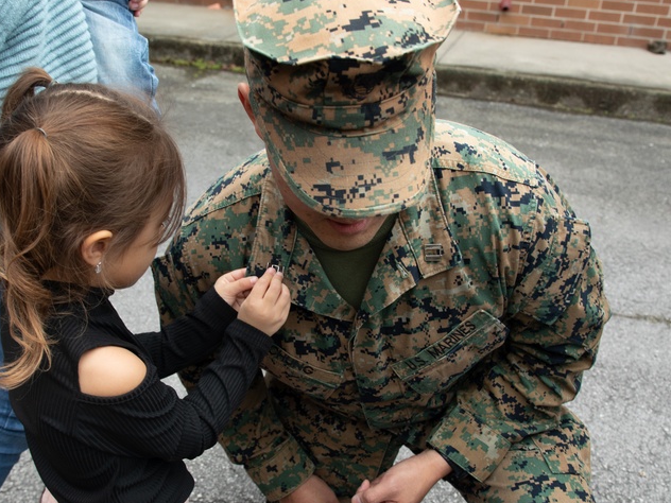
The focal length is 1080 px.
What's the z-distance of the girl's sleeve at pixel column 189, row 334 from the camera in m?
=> ~1.64m
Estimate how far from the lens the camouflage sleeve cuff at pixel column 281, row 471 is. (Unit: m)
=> ~1.81m
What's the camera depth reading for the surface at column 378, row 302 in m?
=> ~1.63m
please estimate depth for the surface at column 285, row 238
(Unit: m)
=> ~1.64m
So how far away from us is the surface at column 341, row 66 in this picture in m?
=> ~1.34m
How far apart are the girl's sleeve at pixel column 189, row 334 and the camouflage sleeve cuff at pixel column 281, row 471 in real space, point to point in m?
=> ~0.32m
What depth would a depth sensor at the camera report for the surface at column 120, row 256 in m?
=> ~1.46m
